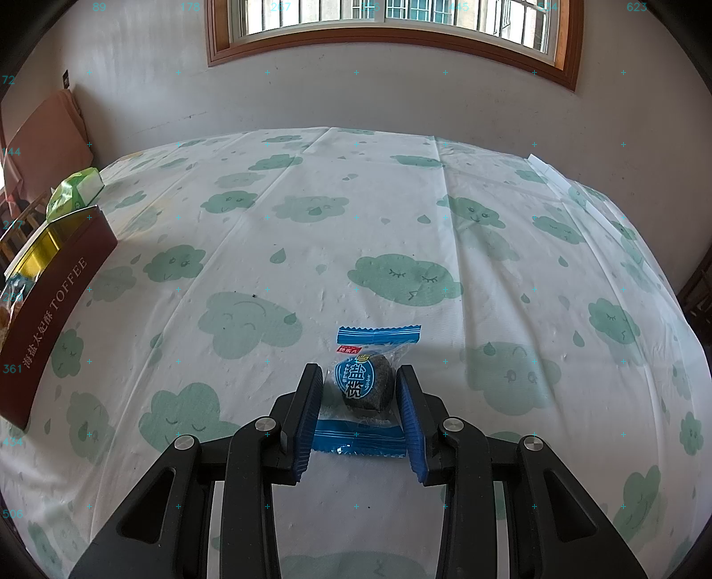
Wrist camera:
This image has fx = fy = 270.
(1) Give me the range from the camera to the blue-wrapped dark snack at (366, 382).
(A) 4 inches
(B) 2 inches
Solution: (A) 4 inches
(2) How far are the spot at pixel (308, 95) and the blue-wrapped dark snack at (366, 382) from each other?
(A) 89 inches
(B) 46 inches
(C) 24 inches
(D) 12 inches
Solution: (B) 46 inches
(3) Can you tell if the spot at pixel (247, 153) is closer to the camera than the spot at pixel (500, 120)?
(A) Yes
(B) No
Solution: (A) Yes
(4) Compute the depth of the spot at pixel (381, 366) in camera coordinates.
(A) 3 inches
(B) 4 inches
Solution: (B) 4 inches
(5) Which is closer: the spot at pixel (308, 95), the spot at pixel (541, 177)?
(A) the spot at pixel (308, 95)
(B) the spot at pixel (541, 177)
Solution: (B) the spot at pixel (541, 177)
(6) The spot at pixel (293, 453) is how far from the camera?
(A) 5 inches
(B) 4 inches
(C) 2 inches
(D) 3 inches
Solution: (D) 3 inches
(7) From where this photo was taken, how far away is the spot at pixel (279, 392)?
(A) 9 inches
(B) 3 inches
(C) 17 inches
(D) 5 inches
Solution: (D) 5 inches
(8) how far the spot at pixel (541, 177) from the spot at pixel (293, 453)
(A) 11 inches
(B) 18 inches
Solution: (B) 18 inches
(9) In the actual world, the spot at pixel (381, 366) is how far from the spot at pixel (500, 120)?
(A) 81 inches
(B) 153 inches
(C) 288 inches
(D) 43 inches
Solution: (D) 43 inches
